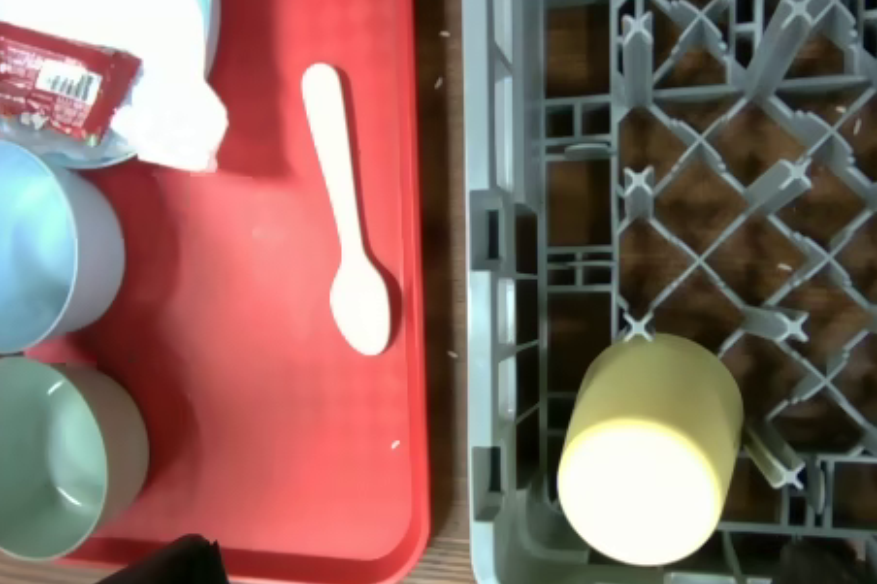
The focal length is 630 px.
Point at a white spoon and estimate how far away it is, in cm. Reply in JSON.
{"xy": [350, 212], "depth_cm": 34.1}
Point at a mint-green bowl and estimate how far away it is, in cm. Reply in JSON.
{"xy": [47, 456], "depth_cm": 40.3}
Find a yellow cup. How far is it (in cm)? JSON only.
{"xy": [645, 453], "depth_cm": 20.1}
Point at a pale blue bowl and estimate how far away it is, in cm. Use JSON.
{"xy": [14, 220], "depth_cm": 38.9}
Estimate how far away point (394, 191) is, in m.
0.34
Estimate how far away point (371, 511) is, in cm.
35.7
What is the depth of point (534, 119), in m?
0.30
